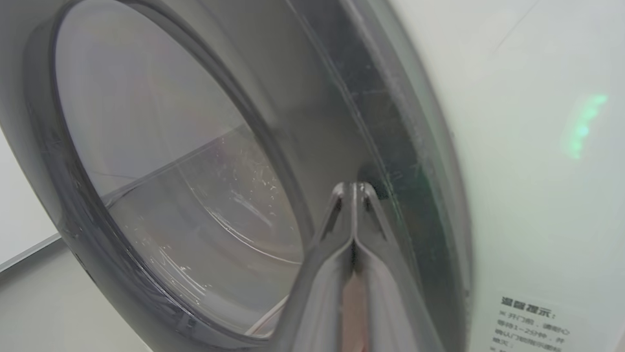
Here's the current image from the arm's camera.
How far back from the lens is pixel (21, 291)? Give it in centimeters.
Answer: Maybe 81.6 centimeters.
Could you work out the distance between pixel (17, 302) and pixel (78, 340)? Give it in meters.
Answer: Looks like 0.241 meters.
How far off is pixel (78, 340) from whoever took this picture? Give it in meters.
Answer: Roughly 0.682 meters from the viewpoint.
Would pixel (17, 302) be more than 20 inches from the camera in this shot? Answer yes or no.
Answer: Yes
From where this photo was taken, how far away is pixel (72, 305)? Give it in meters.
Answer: Approximately 0.764 meters.
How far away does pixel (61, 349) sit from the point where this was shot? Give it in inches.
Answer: 26.3 inches or so.
